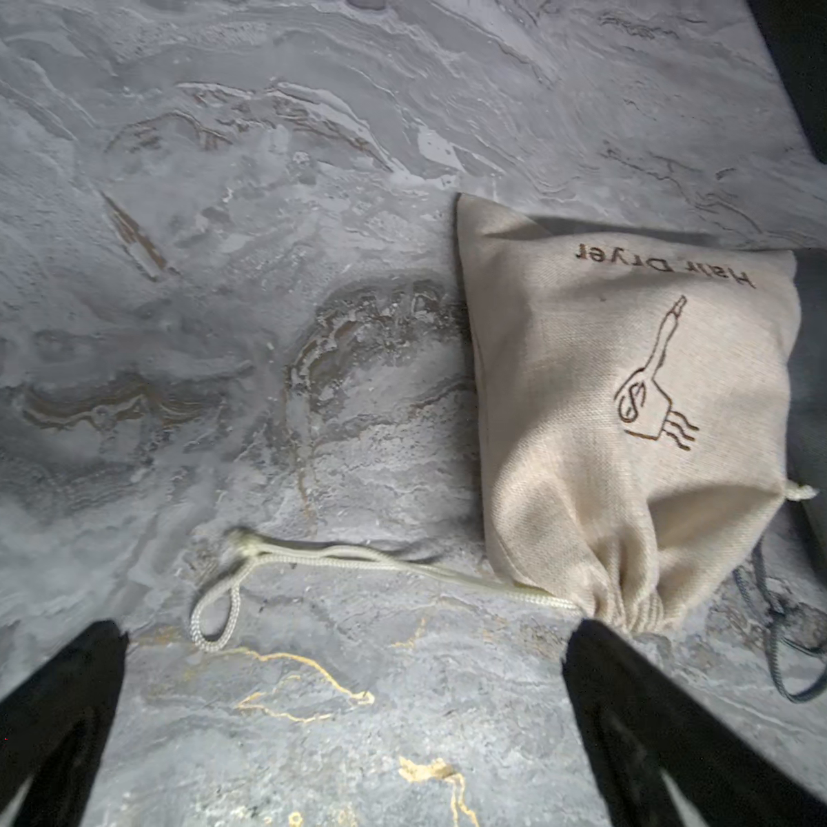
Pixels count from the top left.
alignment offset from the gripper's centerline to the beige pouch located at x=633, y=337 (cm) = 13 to the right and 1 up
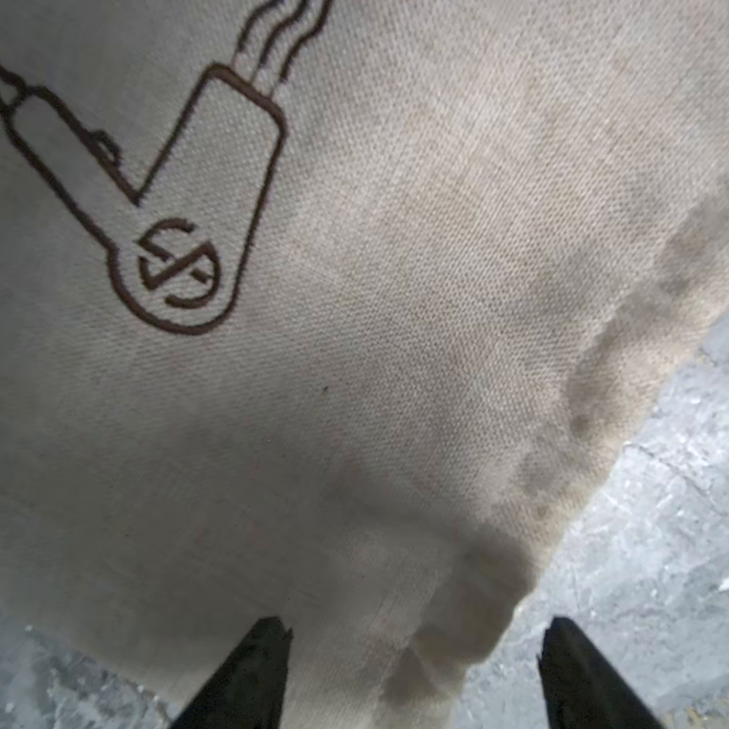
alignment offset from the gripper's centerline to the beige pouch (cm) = 4 to the left and 6 up
